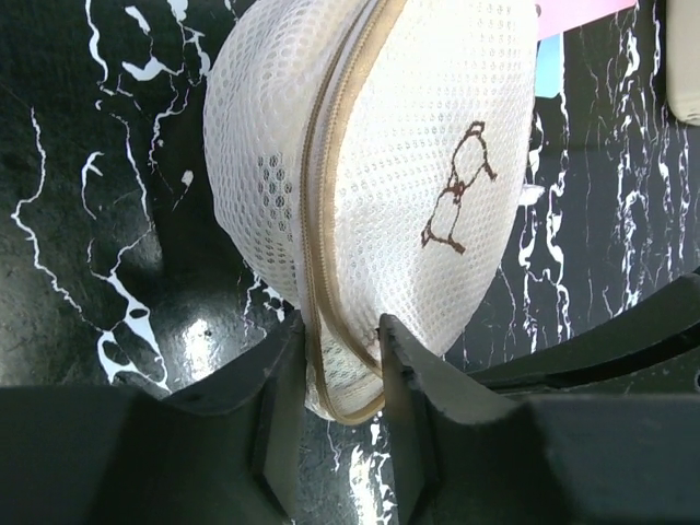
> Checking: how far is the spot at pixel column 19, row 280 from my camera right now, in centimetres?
16.6
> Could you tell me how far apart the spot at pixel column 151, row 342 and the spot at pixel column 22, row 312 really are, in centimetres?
5.1
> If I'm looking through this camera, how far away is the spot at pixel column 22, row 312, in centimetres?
16.8
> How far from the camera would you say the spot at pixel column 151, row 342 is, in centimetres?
19.6
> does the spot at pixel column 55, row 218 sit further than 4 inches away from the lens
yes
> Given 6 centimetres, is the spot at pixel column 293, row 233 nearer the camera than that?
no
